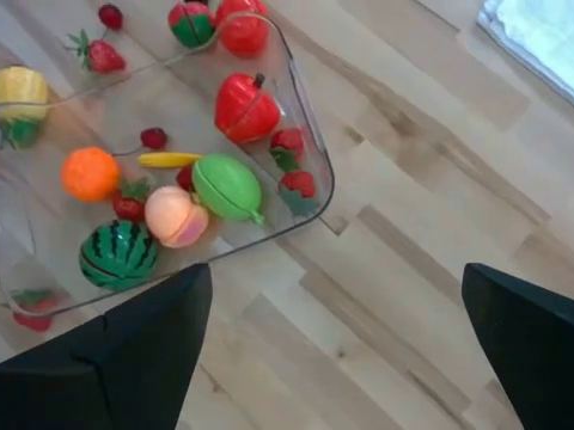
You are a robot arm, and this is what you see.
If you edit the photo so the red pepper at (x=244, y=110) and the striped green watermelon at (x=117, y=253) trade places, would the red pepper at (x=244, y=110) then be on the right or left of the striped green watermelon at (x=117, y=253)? left
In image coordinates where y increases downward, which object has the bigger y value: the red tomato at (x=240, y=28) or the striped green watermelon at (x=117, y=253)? the striped green watermelon
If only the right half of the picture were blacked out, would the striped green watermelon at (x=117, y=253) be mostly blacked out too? no
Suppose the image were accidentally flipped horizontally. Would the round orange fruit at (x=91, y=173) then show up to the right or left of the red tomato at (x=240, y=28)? right
